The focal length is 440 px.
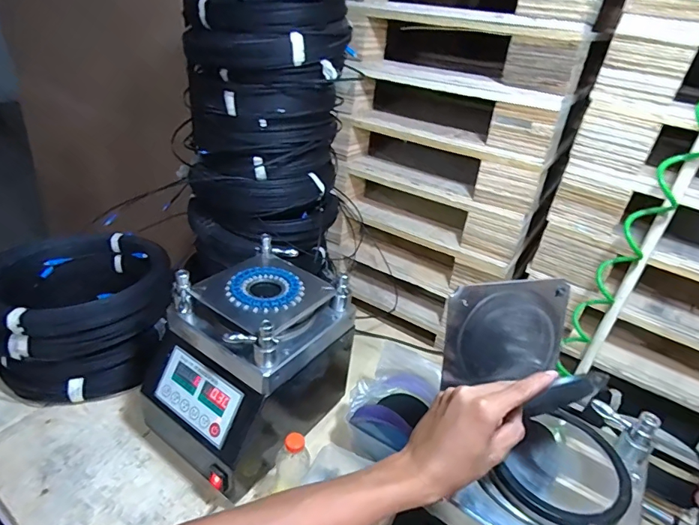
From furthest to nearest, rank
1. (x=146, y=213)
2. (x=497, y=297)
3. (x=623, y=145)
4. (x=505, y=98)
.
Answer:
1. (x=146, y=213)
2. (x=505, y=98)
3. (x=623, y=145)
4. (x=497, y=297)

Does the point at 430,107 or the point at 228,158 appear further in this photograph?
the point at 430,107

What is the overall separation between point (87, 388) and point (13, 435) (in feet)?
0.409

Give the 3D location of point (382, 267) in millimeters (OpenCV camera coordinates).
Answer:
(90, 13, 1192)

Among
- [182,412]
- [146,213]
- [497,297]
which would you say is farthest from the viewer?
[146,213]

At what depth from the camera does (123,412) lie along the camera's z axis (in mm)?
796

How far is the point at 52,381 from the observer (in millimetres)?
756

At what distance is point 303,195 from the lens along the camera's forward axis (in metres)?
0.968

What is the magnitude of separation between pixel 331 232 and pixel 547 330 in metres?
0.750

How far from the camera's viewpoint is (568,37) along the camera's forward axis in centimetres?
76.2

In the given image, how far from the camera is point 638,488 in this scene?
501 millimetres

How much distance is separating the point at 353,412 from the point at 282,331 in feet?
0.713

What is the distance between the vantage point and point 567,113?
89.0 cm

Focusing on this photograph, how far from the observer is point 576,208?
867 millimetres

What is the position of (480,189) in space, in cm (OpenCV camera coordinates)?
(28.6, -16.0, 96.6)

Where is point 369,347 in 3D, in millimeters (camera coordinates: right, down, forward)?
(47, 200, 1042)

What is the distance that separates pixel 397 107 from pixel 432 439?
125.7cm

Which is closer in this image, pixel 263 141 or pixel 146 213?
pixel 263 141

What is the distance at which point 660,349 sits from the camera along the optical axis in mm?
981

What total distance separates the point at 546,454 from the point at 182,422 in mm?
501

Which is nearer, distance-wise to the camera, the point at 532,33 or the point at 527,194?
the point at 532,33

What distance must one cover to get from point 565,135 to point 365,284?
623 mm

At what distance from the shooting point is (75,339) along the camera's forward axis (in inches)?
28.67
